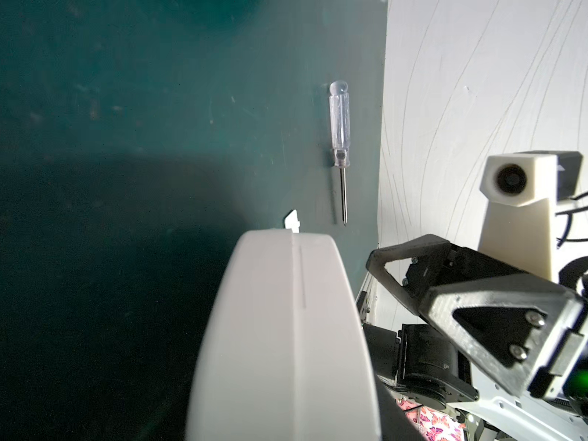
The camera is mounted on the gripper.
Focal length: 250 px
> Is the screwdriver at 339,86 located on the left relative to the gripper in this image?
Nope
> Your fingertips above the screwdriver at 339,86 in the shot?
Nope
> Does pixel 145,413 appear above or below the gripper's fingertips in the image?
Below
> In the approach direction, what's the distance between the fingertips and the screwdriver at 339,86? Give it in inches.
About 7.3 inches
